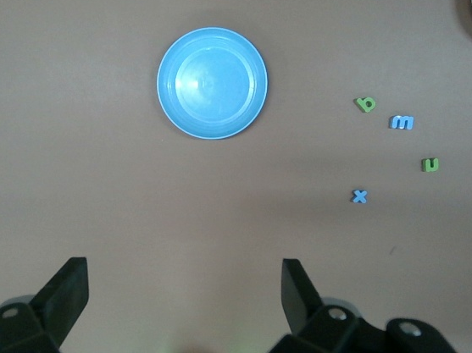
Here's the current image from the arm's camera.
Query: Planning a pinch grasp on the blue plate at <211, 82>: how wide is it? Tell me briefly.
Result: The width of the blue plate at <211, 82> is 20.2 cm.
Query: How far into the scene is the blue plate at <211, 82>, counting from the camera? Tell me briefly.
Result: The range from the camera to the blue plate at <211, 82> is 61.1 cm.
